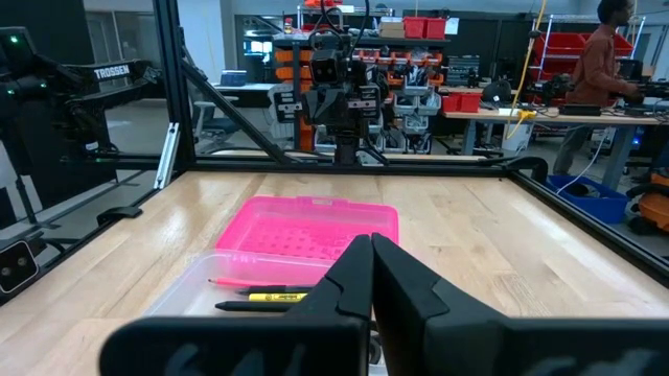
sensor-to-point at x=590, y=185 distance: 8.1 ft.
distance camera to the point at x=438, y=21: 6.7 ft.
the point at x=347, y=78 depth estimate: 1.8 ft.
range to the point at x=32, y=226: 6.7 ft.
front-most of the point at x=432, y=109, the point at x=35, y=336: The point at x=35, y=336.
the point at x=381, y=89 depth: 1.9 ft.
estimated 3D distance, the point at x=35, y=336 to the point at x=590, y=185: 9.9 ft.
